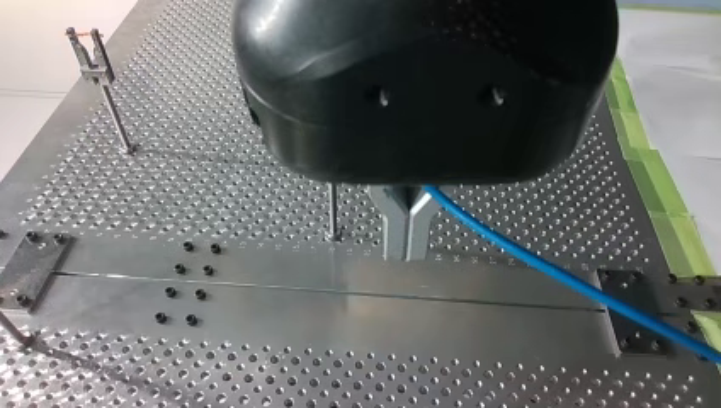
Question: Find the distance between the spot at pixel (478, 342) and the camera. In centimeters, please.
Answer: 51.4 cm

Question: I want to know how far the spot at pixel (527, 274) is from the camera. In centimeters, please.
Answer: 57.2 cm

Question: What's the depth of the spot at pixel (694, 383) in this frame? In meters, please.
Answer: 0.491 m

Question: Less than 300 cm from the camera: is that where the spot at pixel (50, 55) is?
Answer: Yes

